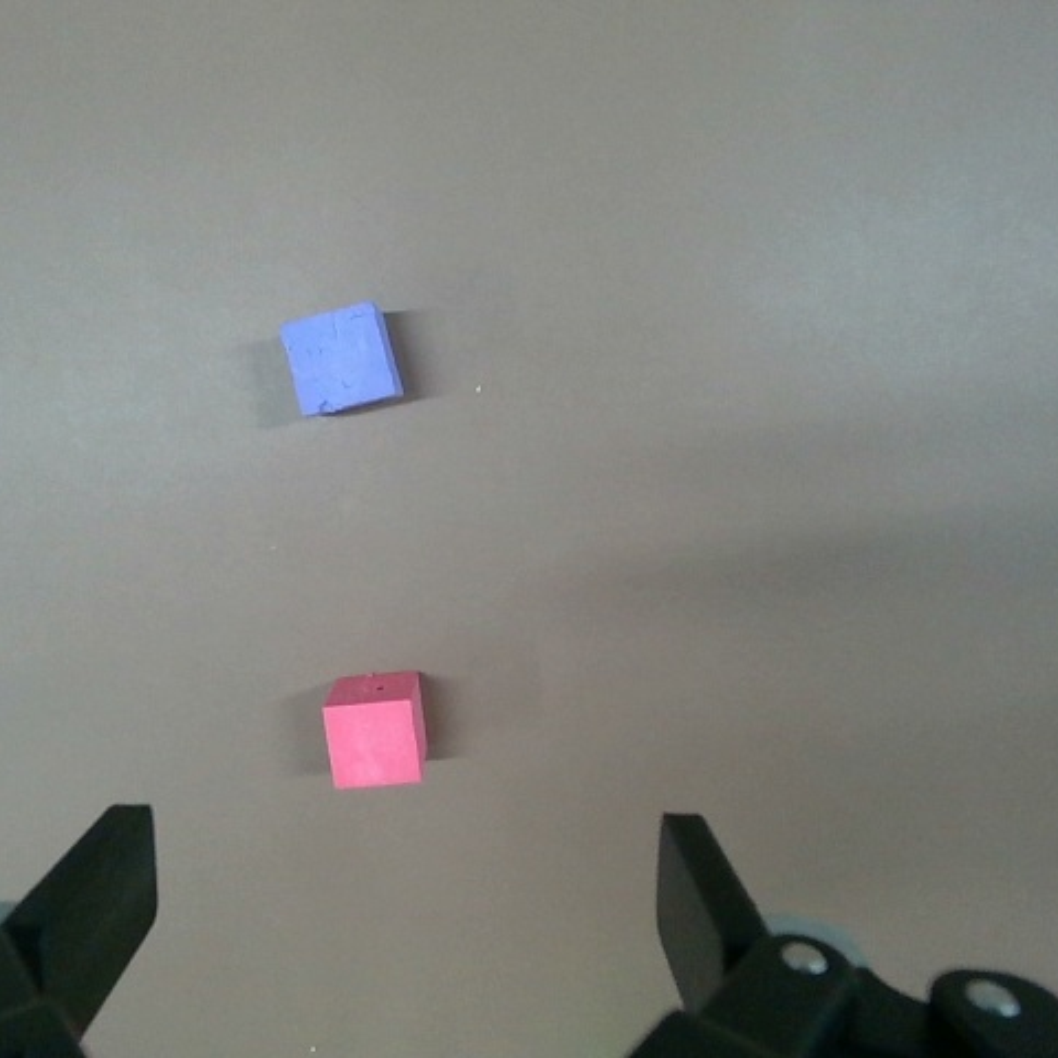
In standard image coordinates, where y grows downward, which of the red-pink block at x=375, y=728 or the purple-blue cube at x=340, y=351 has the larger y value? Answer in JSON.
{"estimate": "the red-pink block"}
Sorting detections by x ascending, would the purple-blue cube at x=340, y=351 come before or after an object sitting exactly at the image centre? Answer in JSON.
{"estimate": "before"}
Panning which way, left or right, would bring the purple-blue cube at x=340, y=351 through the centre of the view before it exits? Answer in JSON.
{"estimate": "left"}
